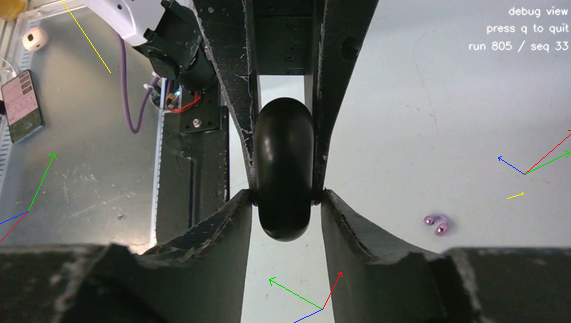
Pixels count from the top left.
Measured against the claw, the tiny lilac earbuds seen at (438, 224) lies right.
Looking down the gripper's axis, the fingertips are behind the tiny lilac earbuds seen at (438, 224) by 9.0 centimetres.
